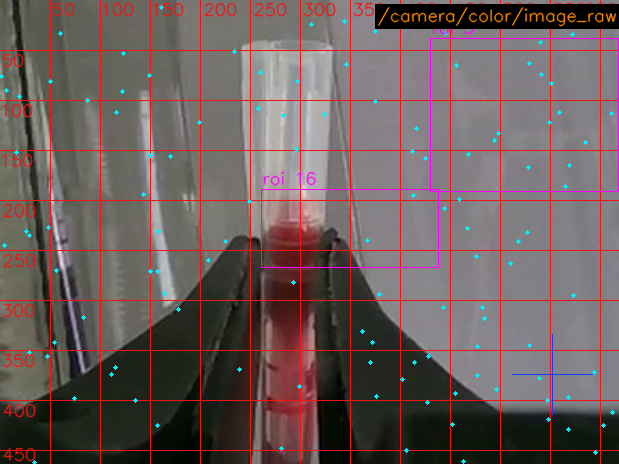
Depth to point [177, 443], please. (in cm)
6.3
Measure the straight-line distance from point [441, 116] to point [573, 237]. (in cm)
7.4
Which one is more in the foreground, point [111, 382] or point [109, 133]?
point [111, 382]
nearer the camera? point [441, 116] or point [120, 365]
point [120, 365]
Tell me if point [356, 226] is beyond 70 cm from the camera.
no
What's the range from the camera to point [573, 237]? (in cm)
33.5
